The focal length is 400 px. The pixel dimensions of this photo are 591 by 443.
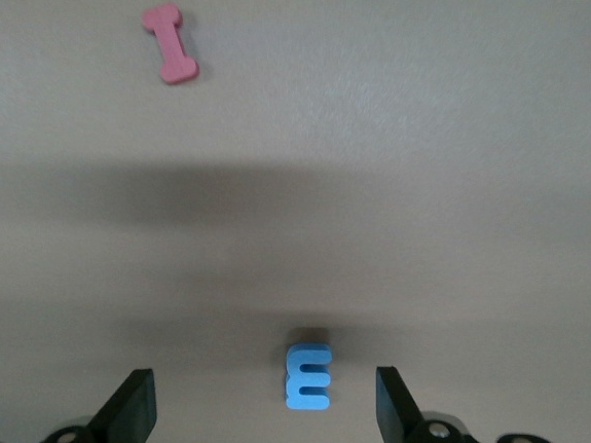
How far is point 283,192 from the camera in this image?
20.3 centimetres

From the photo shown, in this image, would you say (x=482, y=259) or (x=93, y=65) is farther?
(x=482, y=259)

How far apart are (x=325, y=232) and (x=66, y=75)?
14.8cm

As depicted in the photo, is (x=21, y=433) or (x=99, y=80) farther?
(x=21, y=433)

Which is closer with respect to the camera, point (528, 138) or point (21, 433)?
point (528, 138)

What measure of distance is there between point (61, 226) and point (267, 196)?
0.11 meters

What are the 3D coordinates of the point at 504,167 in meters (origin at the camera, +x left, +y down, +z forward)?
(-0.107, -0.028, 0.203)

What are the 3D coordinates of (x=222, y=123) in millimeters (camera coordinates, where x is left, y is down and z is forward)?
(36, -48, 196)

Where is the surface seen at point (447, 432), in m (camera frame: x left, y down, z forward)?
(-0.040, 0.055, 0.102)

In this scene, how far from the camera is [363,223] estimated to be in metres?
0.21

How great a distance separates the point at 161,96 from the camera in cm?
19.3

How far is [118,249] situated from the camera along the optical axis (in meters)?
0.21

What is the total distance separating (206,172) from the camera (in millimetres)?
200

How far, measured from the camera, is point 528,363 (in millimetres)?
224

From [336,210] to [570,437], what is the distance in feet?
0.65

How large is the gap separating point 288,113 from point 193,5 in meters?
0.07

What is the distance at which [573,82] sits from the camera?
0.20m

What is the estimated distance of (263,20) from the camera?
188 mm

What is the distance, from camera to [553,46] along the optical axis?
0.636 feet

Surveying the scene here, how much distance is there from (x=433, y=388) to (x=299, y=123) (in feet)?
0.54

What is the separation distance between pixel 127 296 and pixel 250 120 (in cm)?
11.3
